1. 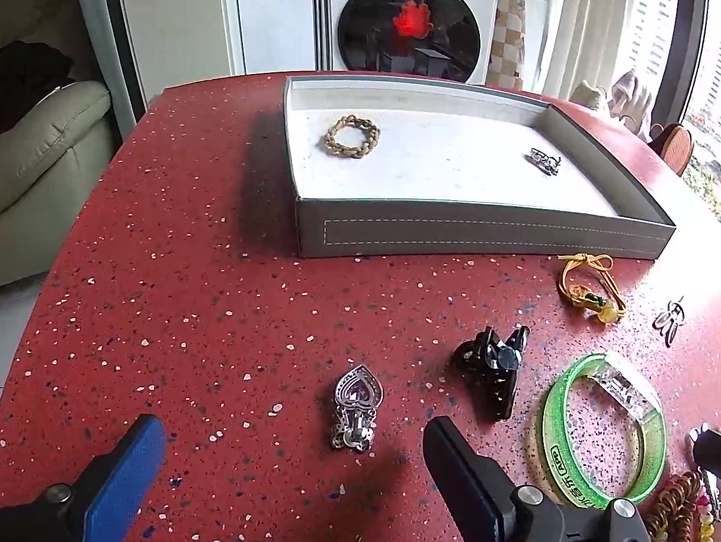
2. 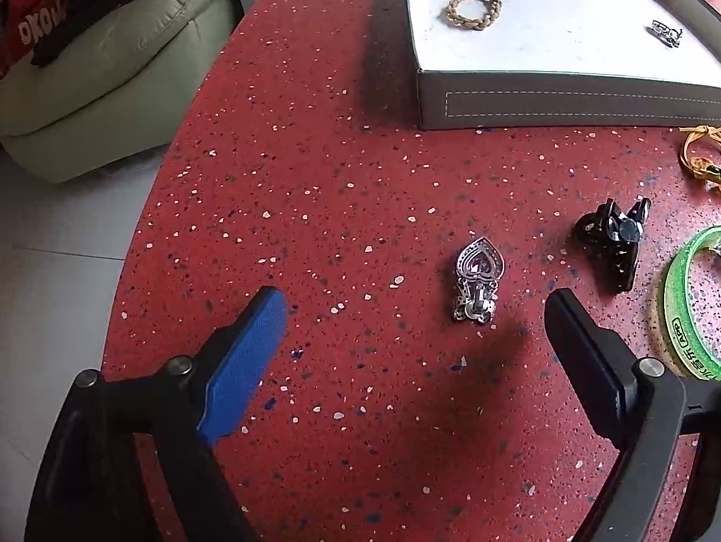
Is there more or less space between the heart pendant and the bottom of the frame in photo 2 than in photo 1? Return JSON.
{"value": "more"}
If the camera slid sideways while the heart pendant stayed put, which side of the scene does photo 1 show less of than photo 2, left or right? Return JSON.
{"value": "left"}
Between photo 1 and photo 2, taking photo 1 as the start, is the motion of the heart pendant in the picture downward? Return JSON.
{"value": "no"}
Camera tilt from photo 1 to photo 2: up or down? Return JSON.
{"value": "down"}
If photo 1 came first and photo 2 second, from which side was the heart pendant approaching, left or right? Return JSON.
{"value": "left"}
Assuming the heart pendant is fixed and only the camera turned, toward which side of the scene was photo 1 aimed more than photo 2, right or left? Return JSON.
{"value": "right"}
